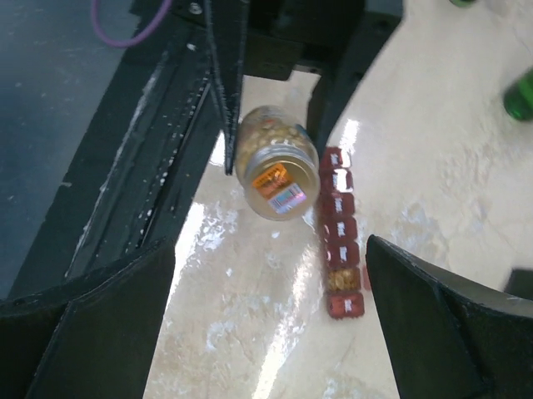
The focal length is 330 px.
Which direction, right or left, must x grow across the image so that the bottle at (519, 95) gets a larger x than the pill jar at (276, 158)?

Right.

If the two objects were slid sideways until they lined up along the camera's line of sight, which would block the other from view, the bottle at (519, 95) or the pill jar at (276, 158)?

The pill jar.

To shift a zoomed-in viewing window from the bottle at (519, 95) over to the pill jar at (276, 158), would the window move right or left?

Left.

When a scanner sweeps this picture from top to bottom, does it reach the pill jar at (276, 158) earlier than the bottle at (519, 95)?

No.

